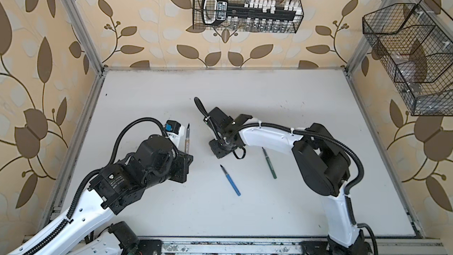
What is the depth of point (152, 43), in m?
1.149
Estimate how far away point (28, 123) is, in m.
0.796
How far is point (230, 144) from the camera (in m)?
0.712
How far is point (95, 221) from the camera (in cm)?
46.7
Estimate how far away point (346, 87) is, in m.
1.155
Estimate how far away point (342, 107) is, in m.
1.087
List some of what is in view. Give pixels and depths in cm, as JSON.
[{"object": "blue pen", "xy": [231, 181], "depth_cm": 88.5}, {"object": "black tool in basket", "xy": [216, 8], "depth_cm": 84.6}, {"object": "green pen", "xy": [275, 176], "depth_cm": 89.9}]
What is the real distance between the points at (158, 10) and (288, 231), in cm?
89.5
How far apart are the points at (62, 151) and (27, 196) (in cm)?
21.6
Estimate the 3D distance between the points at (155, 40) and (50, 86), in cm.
44.3
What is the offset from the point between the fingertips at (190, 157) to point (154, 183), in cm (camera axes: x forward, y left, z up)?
-16.4, 7.0, -2.0
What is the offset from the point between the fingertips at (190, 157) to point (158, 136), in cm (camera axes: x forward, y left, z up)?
-17.2, 5.8, 8.4
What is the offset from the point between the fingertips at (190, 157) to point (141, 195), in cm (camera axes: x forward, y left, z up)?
-20.9, 8.7, -2.9
